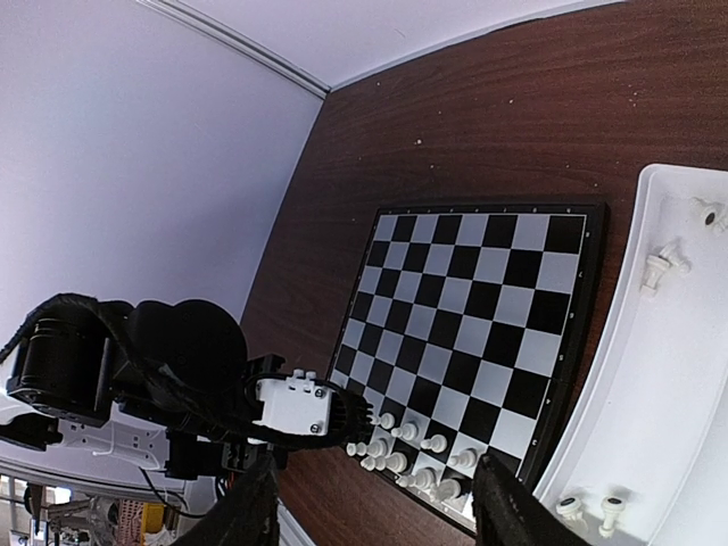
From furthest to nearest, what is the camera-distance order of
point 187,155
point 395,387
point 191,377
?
point 187,155, point 395,387, point 191,377

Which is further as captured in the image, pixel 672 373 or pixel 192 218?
pixel 192 218

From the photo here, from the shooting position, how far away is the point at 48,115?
0.497 metres

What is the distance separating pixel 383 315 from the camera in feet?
1.338

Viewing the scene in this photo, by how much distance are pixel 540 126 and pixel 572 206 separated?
111mm

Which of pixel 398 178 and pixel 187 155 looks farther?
pixel 187 155

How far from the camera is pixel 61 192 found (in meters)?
0.537

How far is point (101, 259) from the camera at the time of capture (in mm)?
596

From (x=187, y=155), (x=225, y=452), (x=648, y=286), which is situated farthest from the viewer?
(x=187, y=155)

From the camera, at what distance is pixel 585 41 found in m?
0.319

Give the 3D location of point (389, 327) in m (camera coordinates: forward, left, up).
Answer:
(0.394, -0.020, -0.059)

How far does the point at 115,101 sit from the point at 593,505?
0.879 m

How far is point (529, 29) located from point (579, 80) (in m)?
0.129

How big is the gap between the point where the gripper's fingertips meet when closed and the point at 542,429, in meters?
0.204

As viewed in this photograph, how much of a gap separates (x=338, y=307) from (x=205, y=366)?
31.2cm

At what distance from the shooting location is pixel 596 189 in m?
0.280

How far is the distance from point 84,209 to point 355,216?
0.504 m

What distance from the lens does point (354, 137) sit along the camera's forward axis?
61.8 centimetres

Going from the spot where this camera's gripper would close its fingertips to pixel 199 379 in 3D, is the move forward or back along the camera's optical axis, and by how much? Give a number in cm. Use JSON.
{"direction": "forward", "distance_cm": 9.7}

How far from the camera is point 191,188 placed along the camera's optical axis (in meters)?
0.688

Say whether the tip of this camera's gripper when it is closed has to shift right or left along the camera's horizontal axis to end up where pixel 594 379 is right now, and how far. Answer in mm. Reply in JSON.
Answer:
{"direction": "right", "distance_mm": 139}

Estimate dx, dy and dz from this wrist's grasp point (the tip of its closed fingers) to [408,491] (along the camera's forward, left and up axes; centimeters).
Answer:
(21.9, -3.4, -14.8)

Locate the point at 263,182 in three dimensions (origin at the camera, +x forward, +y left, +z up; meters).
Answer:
(0.775, 0.223, 0.182)

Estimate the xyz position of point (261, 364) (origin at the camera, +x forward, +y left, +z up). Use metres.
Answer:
(0.308, 0.091, -0.079)

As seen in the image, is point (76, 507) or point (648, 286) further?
point (76, 507)

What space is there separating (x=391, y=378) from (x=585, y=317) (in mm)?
195

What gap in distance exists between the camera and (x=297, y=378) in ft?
0.873
